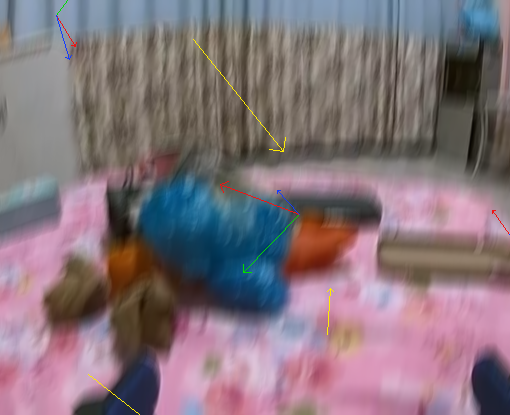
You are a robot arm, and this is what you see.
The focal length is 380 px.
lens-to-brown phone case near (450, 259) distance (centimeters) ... 32.8
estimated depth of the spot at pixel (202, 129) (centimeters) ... 247.3
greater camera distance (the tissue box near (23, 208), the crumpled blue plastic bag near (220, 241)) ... tissue box
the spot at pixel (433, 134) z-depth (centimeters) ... 290.0
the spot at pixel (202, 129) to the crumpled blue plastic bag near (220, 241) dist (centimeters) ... 229.0
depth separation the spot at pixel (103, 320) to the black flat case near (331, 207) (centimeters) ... 16.8
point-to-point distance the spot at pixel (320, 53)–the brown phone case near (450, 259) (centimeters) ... 250.6
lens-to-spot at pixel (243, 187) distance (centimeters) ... 32.1
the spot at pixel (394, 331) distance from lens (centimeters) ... 23.7
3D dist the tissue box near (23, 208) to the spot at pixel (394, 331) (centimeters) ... 46.9
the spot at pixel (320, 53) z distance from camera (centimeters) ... 253.4
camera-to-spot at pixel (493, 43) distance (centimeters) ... 226.4
